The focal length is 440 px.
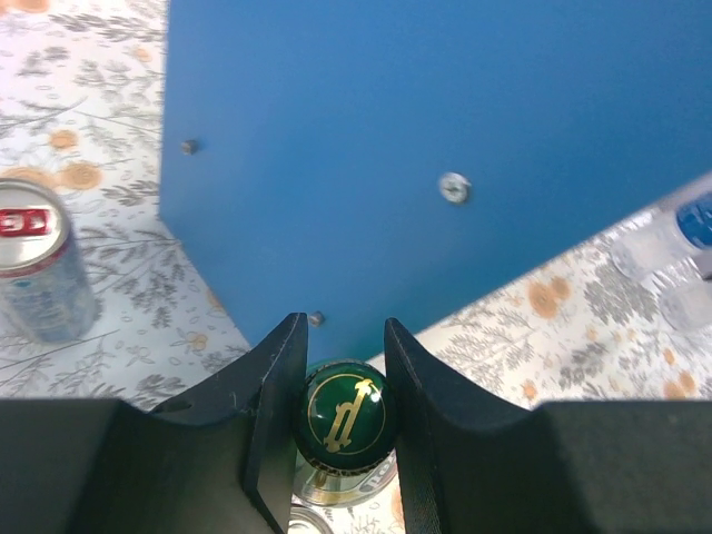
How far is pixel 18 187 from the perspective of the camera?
217 mm

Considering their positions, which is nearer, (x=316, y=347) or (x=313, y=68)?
(x=313, y=68)

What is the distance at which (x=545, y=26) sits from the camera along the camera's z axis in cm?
10.1

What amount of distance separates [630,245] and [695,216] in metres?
0.085

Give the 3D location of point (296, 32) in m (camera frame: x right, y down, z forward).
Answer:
(-0.019, -0.088, 0.159)

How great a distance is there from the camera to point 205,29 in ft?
0.651

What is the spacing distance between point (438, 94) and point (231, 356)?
285 millimetres

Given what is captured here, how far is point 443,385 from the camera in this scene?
86mm

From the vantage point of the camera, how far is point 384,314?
202mm

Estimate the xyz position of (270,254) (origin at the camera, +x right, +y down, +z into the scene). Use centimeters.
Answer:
(-4.5, -1.0, 25.8)

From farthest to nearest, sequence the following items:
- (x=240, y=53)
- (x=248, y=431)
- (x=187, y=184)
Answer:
(x=187, y=184), (x=240, y=53), (x=248, y=431)

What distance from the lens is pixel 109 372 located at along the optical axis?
1.041 feet

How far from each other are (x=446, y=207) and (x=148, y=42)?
44.7 cm

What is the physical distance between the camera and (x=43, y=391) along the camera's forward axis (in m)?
0.297

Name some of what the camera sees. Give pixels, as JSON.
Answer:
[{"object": "green glass bottle", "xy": [345, 414]}]

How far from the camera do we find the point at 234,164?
23.9 centimetres

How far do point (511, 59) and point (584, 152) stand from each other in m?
0.030

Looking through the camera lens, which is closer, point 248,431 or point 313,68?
point 248,431
